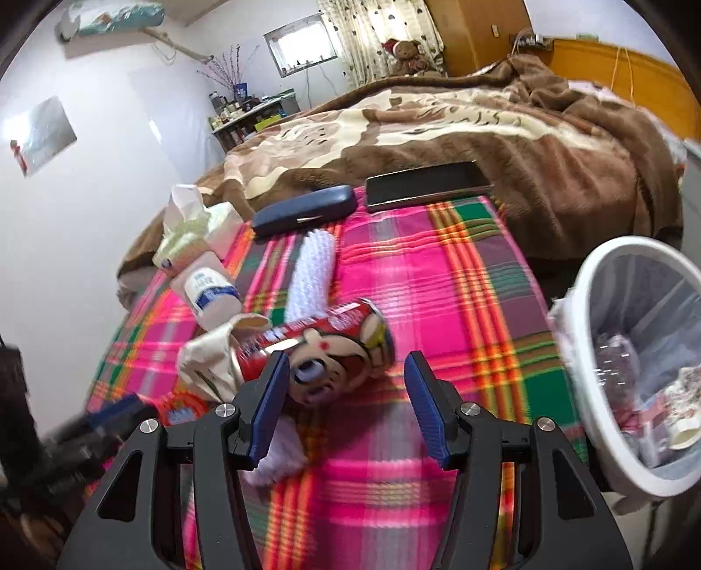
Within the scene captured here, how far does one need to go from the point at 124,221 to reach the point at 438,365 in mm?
1681

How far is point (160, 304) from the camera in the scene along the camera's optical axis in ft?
1.132

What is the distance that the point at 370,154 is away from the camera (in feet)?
1.582

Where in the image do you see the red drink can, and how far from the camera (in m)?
(324, 355), 0.132 m

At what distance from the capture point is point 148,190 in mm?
1292

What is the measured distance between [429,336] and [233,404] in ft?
0.452

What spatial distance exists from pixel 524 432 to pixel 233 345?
0.499 feet

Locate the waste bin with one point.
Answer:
[614, 280]

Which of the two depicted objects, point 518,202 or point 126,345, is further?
point 518,202

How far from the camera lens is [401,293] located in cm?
21.1

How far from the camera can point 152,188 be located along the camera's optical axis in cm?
132.2

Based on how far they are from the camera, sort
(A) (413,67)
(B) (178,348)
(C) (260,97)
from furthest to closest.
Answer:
(C) (260,97), (A) (413,67), (B) (178,348)

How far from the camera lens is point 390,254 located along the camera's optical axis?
24.6cm

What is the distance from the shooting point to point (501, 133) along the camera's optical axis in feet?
1.421

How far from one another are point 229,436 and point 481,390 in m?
0.138

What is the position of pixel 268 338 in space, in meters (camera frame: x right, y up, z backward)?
(-0.040, -0.025, -0.138)

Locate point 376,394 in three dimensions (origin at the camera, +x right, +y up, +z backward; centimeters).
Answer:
(2.1, -6.5, -16.2)

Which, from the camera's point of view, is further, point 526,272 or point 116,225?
point 116,225

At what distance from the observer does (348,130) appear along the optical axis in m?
0.816
